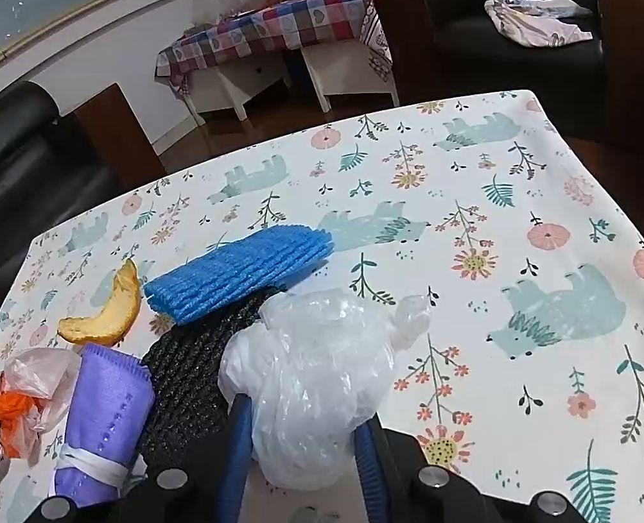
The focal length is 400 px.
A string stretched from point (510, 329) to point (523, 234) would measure 60 mm.
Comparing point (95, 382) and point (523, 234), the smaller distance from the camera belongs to point (95, 382).
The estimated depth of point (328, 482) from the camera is 109 mm.
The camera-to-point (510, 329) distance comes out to 148 mm.
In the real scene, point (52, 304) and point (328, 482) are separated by 288 mm, point to point.
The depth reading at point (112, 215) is 338 mm.
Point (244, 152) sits 326 mm from the camera.
